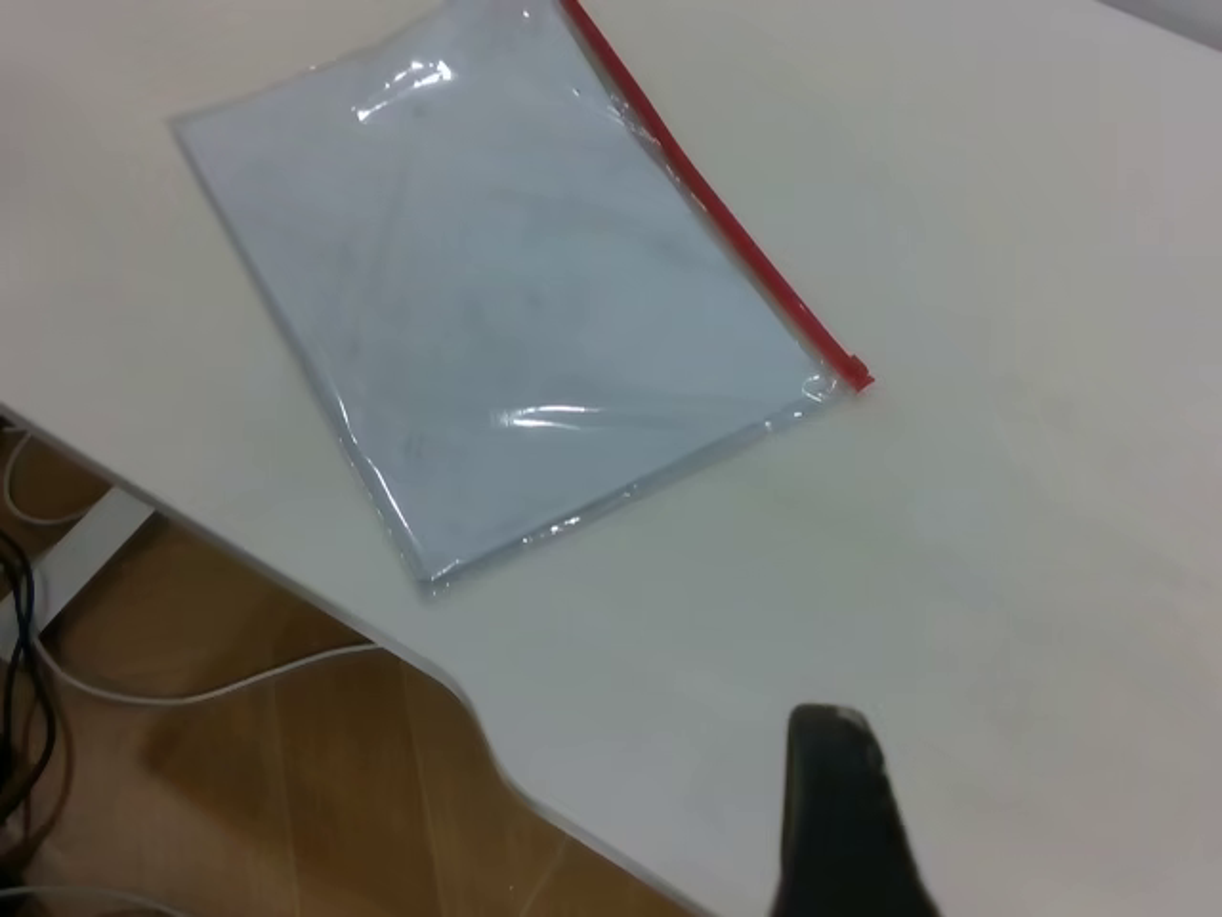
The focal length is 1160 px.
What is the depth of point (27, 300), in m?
0.569
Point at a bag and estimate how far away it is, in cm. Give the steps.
Location: (516, 308)
Endpoints: (306, 372), (690, 162)
Size in pixels = √((690 − 306)² + (372 − 162)²) = 438 px
Physical size ≈ 23.1 cm
Depth = focal length × physical size / size in pixels = 1160 × 23.1 / 438 = 61.2 cm
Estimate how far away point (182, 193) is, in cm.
60.5
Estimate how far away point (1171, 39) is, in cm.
68.5
